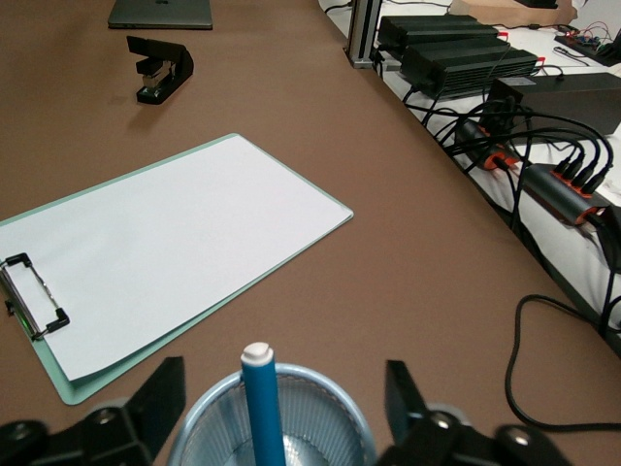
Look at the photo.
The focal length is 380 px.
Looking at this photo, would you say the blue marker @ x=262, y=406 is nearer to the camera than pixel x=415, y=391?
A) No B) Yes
A)
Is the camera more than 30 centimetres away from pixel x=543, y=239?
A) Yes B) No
A)
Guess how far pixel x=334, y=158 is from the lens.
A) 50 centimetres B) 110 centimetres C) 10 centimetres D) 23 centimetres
A)
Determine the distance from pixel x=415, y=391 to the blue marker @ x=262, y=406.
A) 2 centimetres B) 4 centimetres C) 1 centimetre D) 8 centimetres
D)
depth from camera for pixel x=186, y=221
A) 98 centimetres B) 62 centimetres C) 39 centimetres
C)
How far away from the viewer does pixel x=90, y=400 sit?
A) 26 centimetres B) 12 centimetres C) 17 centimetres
A)
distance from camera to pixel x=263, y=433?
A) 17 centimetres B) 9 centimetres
A)
